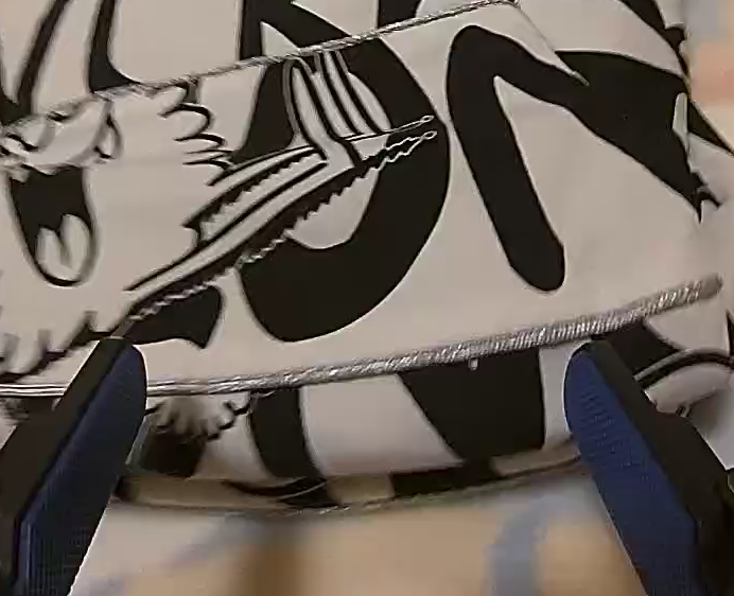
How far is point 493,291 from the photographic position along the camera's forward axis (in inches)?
5.77

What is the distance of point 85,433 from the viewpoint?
0.291 feet

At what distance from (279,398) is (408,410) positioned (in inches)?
1.13

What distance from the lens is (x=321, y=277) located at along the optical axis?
0.160 m

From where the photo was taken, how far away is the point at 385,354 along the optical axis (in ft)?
0.474

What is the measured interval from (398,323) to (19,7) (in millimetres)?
241

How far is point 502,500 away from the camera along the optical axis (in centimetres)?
16.9

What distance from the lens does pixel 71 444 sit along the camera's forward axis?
85 mm

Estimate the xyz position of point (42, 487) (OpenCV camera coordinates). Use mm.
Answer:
(-41, 26, 76)

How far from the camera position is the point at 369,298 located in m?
0.154

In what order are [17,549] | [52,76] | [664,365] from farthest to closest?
[52,76]
[664,365]
[17,549]

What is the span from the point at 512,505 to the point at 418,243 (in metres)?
0.075

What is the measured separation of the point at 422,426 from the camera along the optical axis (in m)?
0.140

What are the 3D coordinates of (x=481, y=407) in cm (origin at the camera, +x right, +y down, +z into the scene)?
(2.4, 2.4, 13.8)

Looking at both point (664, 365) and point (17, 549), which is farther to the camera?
point (664, 365)

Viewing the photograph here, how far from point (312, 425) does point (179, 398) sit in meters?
0.032

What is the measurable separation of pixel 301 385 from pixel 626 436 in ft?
0.246

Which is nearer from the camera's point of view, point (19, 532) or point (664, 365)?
point (19, 532)

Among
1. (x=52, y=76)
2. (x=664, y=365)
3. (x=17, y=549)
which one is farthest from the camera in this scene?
(x=52, y=76)

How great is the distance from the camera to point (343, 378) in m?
0.144

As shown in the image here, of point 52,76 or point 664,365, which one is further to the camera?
point 52,76

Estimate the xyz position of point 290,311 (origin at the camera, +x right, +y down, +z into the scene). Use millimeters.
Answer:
(-18, 3, 157)
